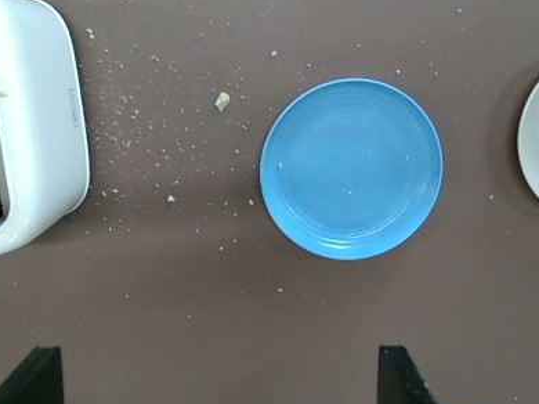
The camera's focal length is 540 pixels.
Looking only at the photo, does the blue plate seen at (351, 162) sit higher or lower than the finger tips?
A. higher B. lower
A

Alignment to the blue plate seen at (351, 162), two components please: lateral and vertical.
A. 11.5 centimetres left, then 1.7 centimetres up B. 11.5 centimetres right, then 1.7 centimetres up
B

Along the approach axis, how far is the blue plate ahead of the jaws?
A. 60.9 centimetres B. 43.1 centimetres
B

